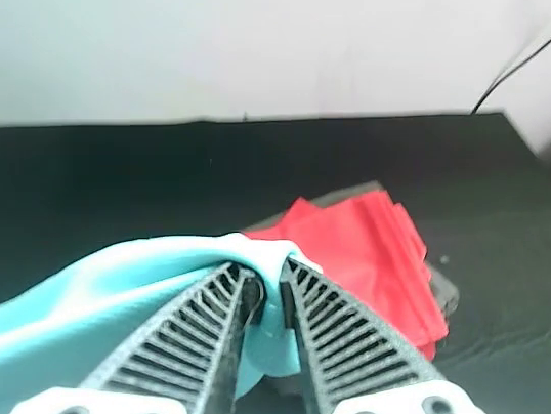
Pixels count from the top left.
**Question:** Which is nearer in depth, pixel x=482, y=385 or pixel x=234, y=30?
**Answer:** pixel x=482, y=385

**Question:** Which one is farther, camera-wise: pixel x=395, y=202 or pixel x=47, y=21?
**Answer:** pixel x=395, y=202

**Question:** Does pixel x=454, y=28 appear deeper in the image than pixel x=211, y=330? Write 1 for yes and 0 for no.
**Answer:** 1

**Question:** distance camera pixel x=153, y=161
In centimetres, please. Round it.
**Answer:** 49

